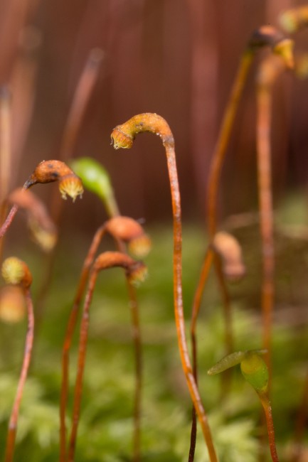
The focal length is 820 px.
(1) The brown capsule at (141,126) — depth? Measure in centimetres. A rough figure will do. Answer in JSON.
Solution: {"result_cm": 3}
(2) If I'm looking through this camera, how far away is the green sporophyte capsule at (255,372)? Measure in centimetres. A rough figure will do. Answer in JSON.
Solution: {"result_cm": 3}
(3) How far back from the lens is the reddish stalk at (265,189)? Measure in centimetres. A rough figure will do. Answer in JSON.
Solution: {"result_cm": 4}
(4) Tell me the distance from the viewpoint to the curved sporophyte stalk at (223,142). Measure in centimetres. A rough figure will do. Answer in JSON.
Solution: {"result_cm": 4}
